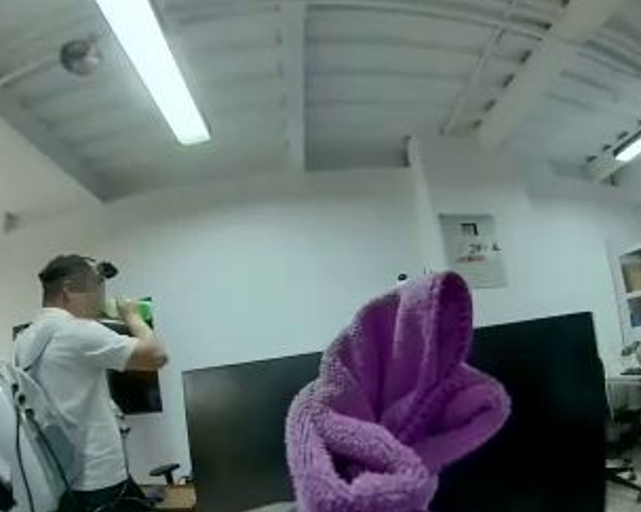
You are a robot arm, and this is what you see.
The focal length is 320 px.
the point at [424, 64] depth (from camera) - 1.83 metres
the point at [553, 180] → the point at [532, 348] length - 3.01 metres
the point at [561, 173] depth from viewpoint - 2.56 metres
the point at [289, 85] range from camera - 1.75 metres
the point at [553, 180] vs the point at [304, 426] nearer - the point at [304, 426]
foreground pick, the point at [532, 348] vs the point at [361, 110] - the point at [532, 348]
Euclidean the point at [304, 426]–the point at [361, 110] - 2.38 metres
